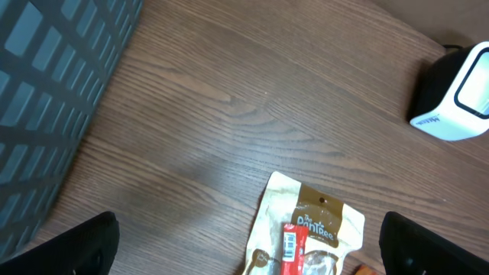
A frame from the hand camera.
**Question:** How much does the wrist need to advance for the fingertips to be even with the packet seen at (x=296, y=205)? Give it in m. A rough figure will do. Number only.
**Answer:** 0.18

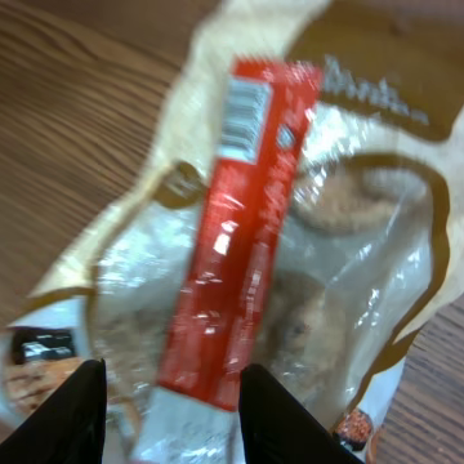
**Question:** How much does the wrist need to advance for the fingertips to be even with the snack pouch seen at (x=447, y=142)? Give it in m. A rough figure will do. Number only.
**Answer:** 0.07

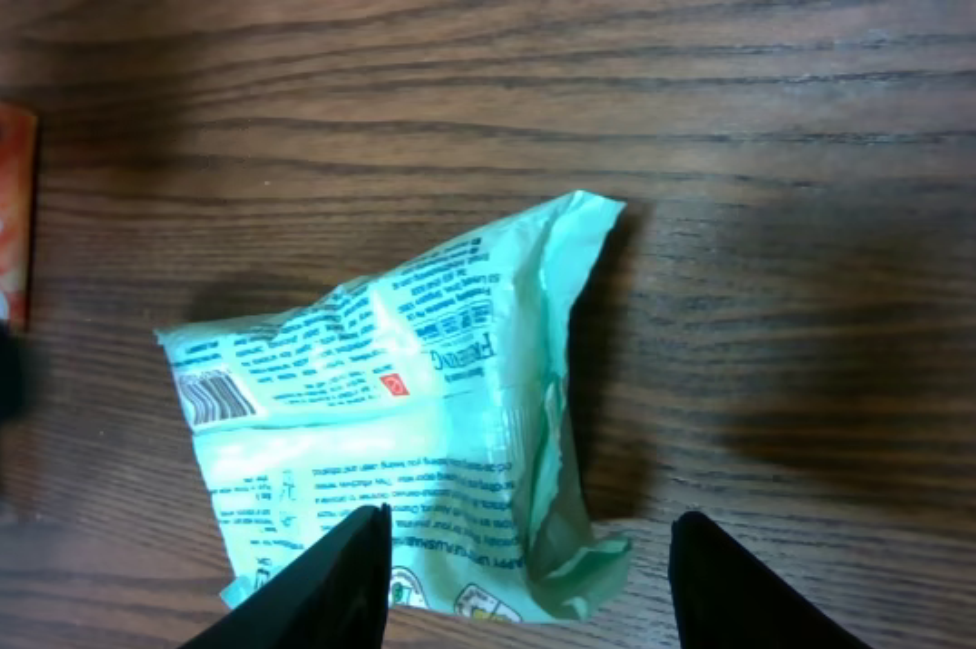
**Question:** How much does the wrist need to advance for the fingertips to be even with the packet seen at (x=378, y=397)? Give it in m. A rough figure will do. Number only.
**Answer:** 0.03

